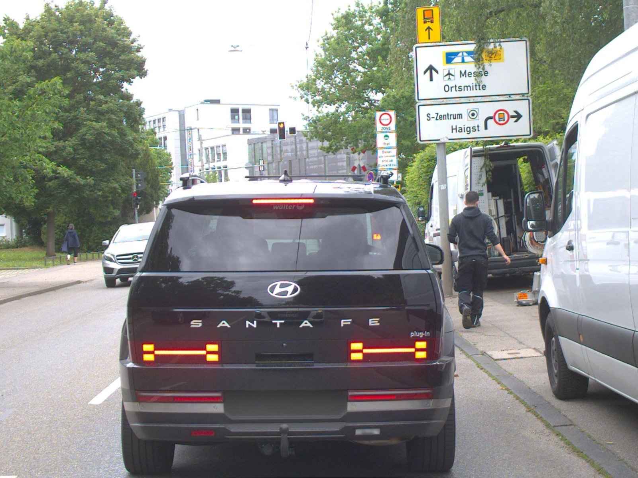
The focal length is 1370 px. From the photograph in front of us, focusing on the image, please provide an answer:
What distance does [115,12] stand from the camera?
6020 cm

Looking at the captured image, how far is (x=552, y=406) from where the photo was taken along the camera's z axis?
10.6 meters

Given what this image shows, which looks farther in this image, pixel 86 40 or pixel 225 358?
pixel 86 40

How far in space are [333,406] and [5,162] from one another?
30.7 metres

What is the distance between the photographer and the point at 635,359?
25.5ft

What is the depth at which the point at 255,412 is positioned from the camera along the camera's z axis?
7.08 meters

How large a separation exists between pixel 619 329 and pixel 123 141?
53.5m

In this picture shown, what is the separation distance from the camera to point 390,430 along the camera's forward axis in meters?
6.98

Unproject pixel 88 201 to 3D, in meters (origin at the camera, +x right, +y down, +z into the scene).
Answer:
(-10.47, -1.69, 62.10)

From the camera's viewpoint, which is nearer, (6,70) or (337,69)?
(6,70)

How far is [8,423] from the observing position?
33.2 feet

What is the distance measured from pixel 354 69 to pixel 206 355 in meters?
56.7

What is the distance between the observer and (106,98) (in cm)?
6354

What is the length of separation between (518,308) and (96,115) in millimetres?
41228

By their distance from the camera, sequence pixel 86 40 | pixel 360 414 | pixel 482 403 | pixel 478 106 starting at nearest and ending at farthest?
pixel 360 414, pixel 482 403, pixel 478 106, pixel 86 40

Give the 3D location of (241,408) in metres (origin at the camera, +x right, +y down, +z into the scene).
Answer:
(-0.39, 0.85, 6.89)

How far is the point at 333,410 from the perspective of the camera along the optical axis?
6988mm

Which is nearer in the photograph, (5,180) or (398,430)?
(398,430)

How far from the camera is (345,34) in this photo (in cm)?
6463

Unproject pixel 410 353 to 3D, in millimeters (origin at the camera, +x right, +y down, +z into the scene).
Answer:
(467, 579, 6962)

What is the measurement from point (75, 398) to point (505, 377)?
3.94 meters

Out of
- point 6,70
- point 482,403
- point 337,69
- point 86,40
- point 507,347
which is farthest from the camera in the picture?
point 337,69

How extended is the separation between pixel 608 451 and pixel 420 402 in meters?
2.10
